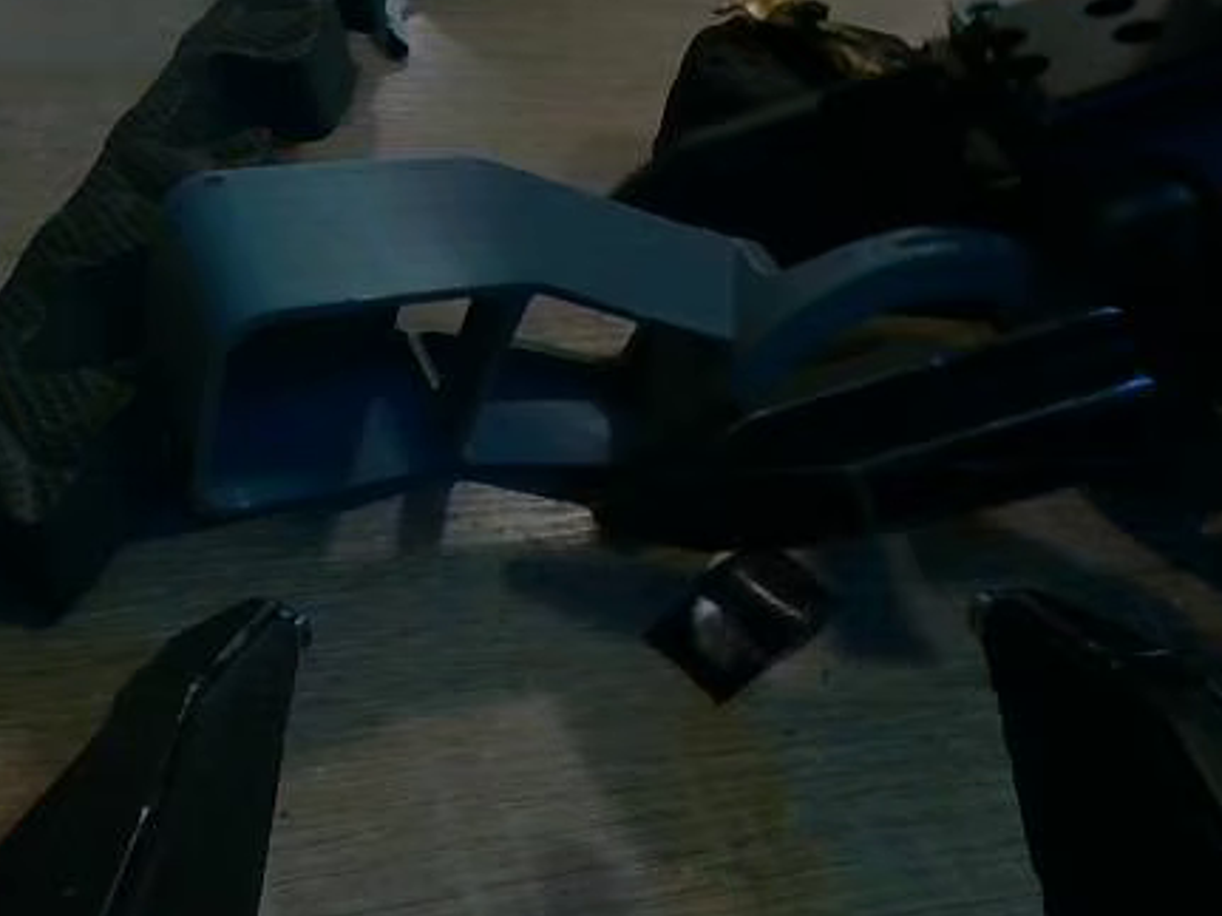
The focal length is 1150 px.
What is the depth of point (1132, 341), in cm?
14.9
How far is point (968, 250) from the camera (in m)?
0.155
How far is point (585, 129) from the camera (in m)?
0.297
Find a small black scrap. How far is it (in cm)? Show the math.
Location: (747, 619)
Opposite edges: (700, 575), (784, 659)
Span in the image = sqrt((784 - 700)^2 + (659 - 575)^2) = 119 px
True span ≈ 1.9 cm
Distance = focal length * true span / span in the image = 1150 * 1.9 / 119 = 18.4 cm
